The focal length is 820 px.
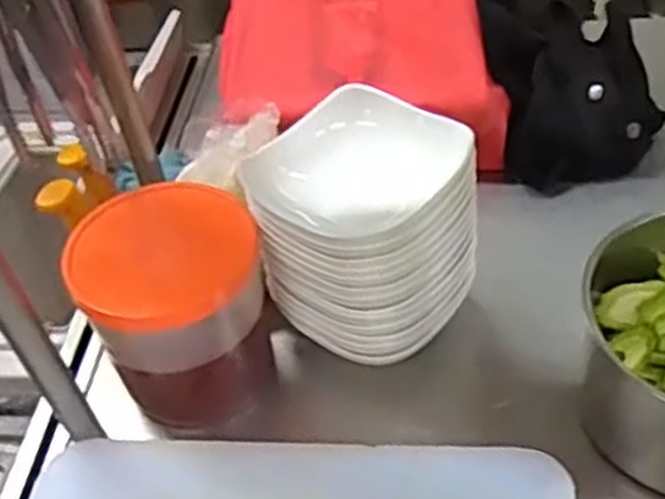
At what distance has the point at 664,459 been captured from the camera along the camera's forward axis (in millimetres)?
586

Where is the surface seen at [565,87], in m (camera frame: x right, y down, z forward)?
(0.236, -0.164, 0.824)

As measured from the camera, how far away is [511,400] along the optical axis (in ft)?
2.217

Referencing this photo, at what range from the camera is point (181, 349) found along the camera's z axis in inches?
24.63

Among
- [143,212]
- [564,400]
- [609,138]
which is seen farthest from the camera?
[609,138]

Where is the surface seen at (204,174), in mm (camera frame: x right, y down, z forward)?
(-116, -68, 765)

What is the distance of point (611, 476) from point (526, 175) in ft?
1.083

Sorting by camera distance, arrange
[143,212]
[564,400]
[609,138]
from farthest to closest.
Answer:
[609,138], [564,400], [143,212]

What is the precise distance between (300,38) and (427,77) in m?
0.147

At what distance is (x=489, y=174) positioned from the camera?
85.5 cm

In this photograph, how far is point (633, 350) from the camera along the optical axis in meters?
0.609

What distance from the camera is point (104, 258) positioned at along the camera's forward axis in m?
0.604

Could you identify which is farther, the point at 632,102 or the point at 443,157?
the point at 632,102

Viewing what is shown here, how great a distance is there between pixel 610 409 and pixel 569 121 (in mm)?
334

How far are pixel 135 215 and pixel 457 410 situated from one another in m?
0.307

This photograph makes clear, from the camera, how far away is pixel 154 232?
23.63 inches

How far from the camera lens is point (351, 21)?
0.890 meters

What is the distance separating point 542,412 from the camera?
0.666 metres

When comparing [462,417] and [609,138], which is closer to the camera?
[462,417]

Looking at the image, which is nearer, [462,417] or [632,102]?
[462,417]

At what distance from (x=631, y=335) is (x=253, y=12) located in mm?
532

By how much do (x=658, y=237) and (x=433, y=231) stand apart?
0.191 meters

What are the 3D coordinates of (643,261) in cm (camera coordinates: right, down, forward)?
(24.9, 0.9, 64.4)
